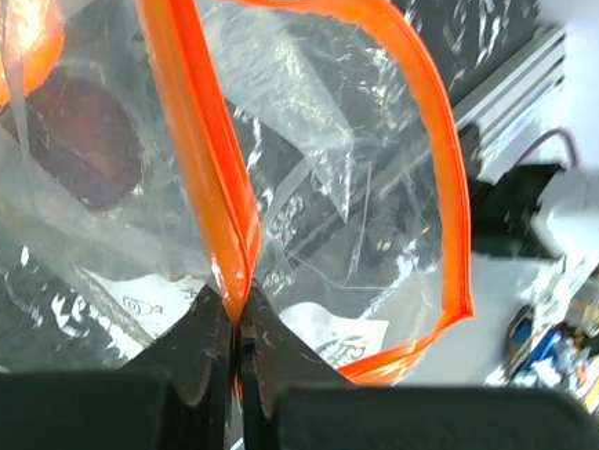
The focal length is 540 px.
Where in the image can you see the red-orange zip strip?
[204, 123]

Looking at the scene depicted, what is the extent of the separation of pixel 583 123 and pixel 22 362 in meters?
0.769

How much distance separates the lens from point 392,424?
0.033m

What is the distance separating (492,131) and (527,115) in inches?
3.46

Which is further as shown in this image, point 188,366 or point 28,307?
point 28,307

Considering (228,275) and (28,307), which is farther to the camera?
(28,307)

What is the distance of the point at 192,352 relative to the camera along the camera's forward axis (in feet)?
0.286

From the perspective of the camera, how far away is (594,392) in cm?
347.2

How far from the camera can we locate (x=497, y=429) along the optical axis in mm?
34

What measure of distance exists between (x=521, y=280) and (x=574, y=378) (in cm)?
289.7

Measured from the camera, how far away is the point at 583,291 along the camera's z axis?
3.317 feet

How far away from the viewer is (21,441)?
1.17 inches

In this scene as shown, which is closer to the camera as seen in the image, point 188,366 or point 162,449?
point 162,449

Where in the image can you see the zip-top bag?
[341,151]

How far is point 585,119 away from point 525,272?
24.8 centimetres

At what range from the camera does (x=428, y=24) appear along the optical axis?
51.4 centimetres

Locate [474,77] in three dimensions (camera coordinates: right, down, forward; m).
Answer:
(0.189, -0.161, 0.602)

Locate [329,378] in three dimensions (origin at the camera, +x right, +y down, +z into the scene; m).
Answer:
(0.004, 0.023, 0.080)

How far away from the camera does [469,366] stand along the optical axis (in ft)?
2.794
